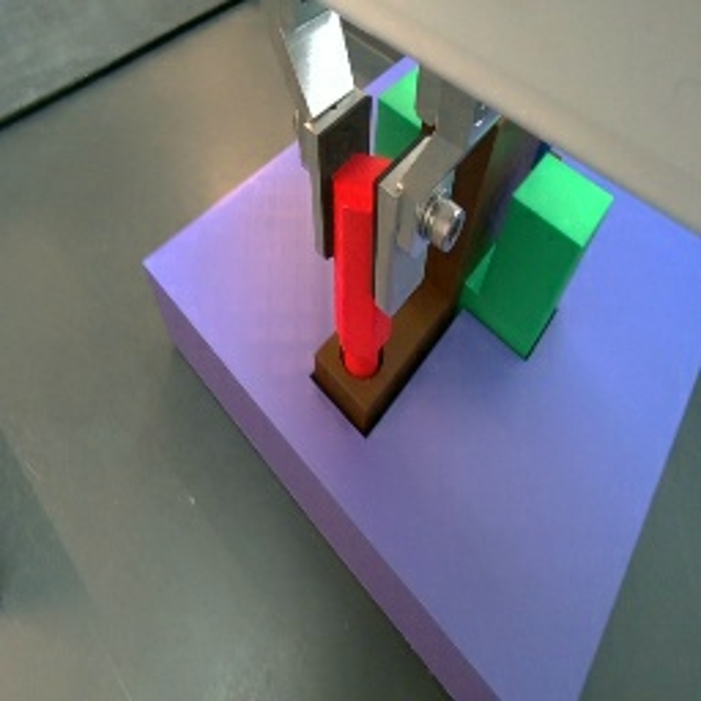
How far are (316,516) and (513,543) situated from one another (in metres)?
0.088

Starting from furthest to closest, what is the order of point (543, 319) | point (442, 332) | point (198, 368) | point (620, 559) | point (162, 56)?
point (162, 56) → point (198, 368) → point (442, 332) → point (543, 319) → point (620, 559)

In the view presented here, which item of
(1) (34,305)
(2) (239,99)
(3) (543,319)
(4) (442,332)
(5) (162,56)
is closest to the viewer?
(3) (543,319)

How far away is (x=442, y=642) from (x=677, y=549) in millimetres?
151

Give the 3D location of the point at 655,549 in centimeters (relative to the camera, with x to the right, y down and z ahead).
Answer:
(16.2, 7.7, 21.8)

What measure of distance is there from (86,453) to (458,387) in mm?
196

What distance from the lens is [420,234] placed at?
12.2 centimetres

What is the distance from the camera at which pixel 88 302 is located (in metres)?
0.271

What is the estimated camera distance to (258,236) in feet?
0.747

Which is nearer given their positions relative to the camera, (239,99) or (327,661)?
(327,661)

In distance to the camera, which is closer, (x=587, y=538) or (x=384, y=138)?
(x=587, y=538)

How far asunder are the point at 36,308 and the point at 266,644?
0.213m

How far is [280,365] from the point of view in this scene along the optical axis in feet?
0.634

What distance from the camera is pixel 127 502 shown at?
0.217m

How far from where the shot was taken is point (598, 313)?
21.4 cm

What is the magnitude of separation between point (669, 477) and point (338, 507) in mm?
195

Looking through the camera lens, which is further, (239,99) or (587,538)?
(239,99)

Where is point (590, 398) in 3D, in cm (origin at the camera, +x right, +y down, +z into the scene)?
(11.2, 1.6, 19.2)

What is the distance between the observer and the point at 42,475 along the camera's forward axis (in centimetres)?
22.2

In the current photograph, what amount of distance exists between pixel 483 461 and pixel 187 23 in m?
0.424

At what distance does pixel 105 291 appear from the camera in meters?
0.276

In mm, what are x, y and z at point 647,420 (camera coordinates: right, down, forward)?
(136, 24, 188)

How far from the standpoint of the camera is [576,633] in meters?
0.150
